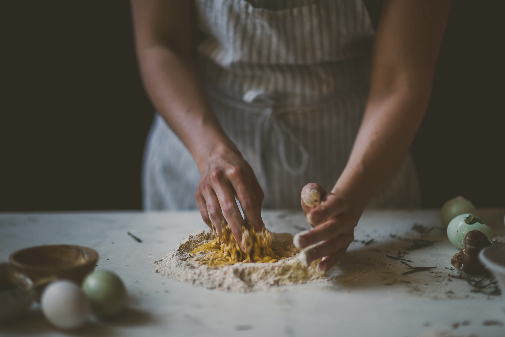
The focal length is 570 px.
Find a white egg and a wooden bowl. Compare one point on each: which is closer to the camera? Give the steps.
White egg: pixel (65, 304), depth ≈ 55.8 cm
Wooden bowl: pixel (55, 262), depth ≈ 64.2 cm
Depths: 55.8 < 64.2
Closer to the camera: white egg
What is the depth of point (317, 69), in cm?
98.3
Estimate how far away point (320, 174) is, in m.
1.054
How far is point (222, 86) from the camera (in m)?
1.017
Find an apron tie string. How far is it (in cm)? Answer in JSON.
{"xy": [277, 131], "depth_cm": 101.2}
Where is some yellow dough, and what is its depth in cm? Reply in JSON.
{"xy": [250, 244], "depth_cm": 72.5}
